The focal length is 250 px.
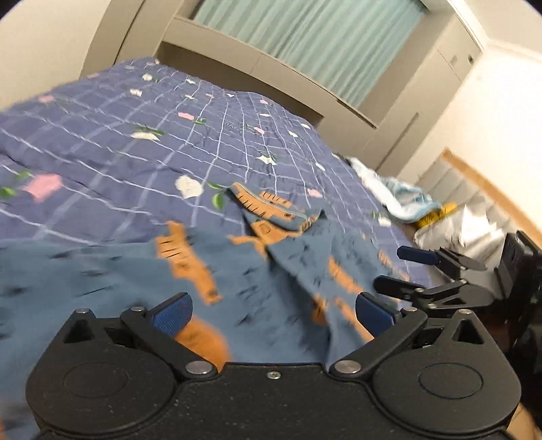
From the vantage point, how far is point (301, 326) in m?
0.23

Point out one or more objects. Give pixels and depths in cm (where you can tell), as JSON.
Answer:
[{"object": "bed", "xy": [101, 142], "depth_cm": 28.8}, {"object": "pants", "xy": [277, 270], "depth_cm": 28.1}, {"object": "light blue cloth", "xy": [396, 196]}, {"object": "grey bag", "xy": [464, 230], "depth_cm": 77.3}]

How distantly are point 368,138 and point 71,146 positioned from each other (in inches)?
85.48

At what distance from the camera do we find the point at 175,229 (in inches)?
9.43

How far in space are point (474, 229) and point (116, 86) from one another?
1.26m

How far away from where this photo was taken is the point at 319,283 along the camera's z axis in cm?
29.4

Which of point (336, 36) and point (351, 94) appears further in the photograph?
point (351, 94)

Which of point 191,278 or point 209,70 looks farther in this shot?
point 209,70

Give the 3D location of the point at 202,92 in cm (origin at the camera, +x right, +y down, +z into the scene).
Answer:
(-27.7, -54.2, 84.4)

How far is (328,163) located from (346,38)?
6.003ft

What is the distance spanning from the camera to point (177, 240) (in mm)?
231

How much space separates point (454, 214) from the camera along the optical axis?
0.82 metres

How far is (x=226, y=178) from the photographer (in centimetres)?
39.9

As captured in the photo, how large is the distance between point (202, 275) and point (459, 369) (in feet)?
0.70

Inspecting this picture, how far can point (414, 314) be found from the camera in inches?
3.38

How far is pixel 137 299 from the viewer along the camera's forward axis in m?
0.17

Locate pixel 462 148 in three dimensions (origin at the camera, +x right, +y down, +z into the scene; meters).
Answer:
(1.643, -0.741, 1.675)

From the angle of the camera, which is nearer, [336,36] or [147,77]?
[147,77]
